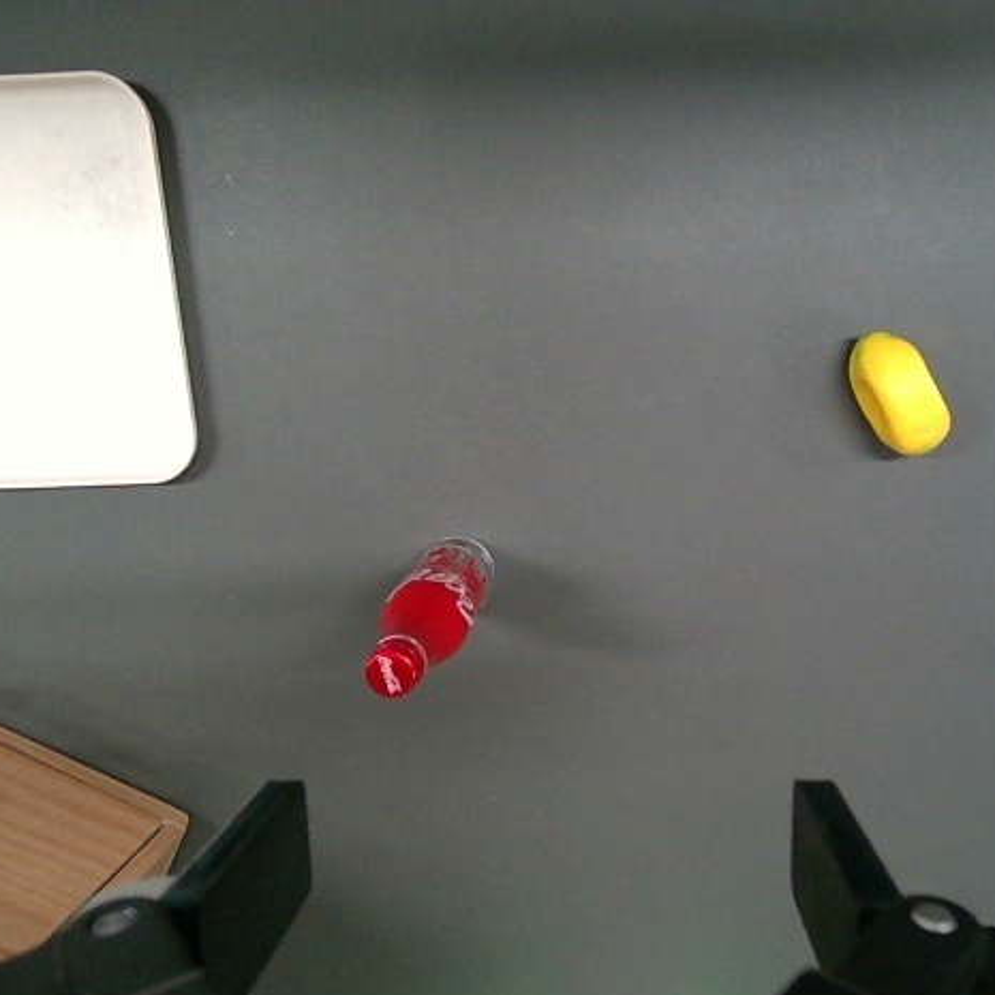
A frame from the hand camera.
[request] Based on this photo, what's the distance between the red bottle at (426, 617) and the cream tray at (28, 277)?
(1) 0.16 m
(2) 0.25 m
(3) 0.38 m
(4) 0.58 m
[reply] (3)
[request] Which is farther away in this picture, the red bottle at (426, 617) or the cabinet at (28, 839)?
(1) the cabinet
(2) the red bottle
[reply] (1)
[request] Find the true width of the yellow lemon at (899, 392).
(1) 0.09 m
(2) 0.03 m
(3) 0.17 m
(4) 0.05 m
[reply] (4)
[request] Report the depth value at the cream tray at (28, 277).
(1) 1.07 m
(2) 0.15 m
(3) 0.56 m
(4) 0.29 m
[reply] (3)
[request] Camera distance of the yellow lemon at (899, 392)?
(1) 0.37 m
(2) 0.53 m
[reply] (2)
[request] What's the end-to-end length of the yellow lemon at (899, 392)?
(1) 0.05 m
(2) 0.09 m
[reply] (2)
